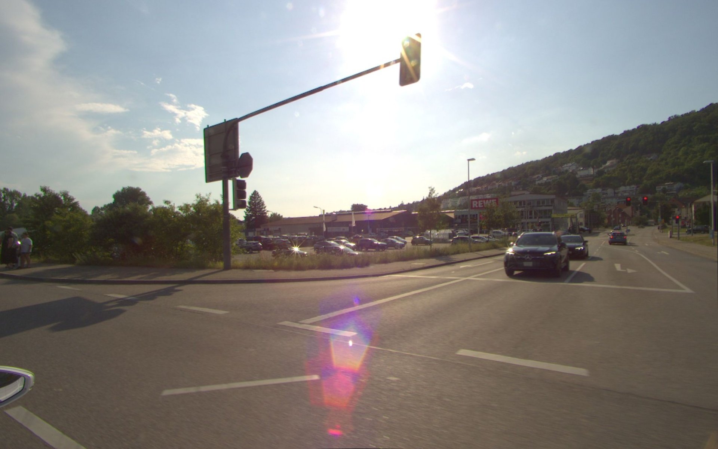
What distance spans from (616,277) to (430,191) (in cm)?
1717

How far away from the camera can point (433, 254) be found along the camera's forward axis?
25.2 m

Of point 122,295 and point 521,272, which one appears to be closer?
point 122,295

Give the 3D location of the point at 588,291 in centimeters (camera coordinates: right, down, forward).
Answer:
(625, 158, 1003)

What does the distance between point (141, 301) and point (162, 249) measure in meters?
9.72

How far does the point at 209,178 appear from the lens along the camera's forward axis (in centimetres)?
1536

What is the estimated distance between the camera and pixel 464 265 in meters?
20.2

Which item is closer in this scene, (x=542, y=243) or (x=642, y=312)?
(x=642, y=312)

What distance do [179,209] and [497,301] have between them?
14.2 meters

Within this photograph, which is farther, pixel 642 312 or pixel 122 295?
pixel 122 295

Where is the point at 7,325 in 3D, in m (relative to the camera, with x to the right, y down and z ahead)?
(-5.83, 1.49, 6.07)

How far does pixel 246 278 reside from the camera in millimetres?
12023

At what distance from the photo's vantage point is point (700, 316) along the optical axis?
690 centimetres

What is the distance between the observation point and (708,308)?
7610 mm

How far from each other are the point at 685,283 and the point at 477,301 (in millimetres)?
8572

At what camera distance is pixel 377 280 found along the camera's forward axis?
42.0 feet

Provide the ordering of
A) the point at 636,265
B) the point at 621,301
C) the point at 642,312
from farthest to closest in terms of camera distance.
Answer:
the point at 636,265 > the point at 621,301 > the point at 642,312

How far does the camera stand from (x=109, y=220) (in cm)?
1543

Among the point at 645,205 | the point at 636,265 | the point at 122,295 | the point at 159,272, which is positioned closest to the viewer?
the point at 122,295

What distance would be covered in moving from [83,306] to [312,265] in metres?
9.19

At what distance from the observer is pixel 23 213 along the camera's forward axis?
2205 centimetres

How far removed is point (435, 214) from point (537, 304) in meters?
20.9

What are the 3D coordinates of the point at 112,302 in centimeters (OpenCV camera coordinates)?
(-546, 151, 811)
